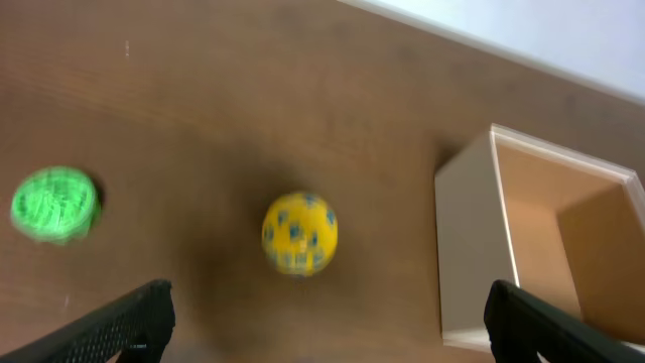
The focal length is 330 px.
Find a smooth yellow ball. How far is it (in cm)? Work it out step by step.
Pixel: (300, 223)
Edges: (299, 193), (299, 274)
Span in the image = 274 - 193 = 81 px
Physical span: about 6.7 cm
Depth = focal length * physical span / span in the image = 330 * 6.7 / 81 = 27.3 cm
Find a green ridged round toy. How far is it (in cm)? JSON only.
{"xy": [54, 206], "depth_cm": 24.6}
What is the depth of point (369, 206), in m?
0.36
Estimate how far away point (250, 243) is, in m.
0.30
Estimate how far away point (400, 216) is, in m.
0.36
